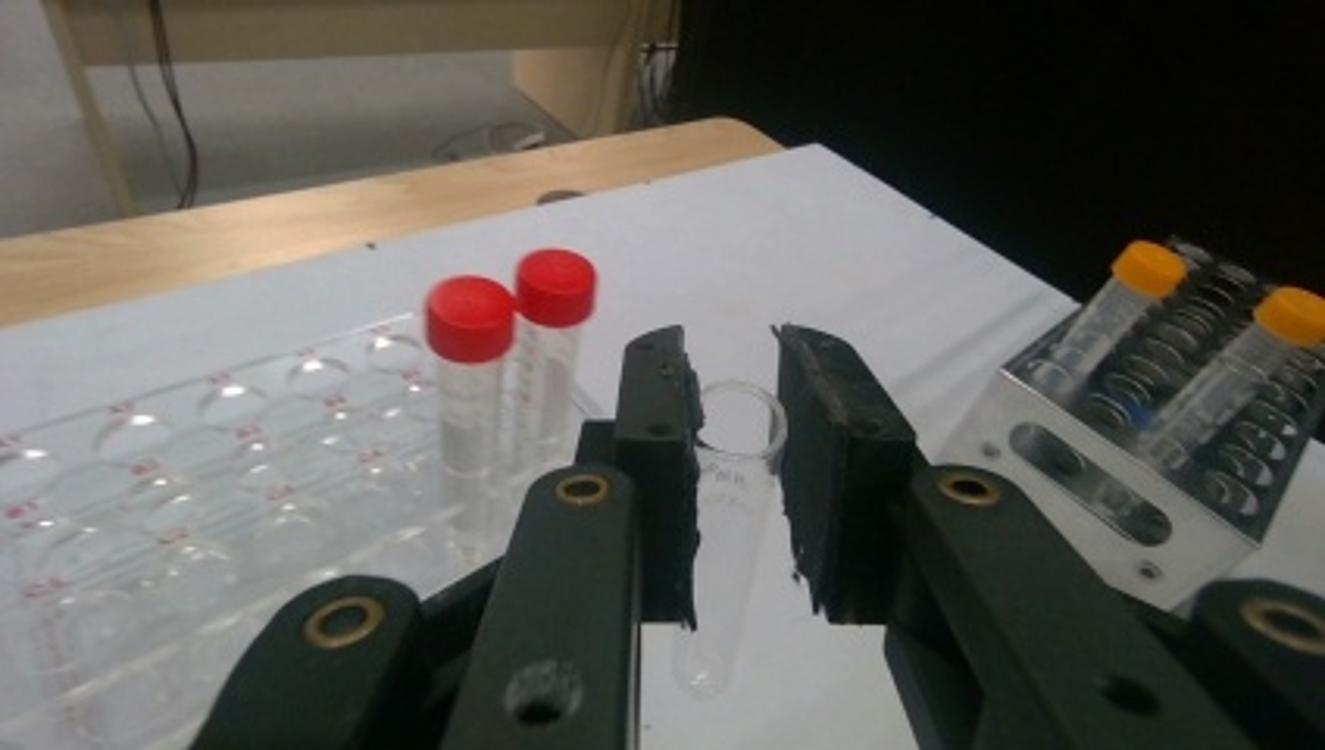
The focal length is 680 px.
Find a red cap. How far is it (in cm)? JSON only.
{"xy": [554, 273], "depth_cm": 17.2}
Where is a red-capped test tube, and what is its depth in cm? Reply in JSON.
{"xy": [470, 304], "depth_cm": 15.8}
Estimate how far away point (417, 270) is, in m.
0.365
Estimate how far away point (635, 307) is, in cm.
37.9
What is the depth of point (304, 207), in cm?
42.0
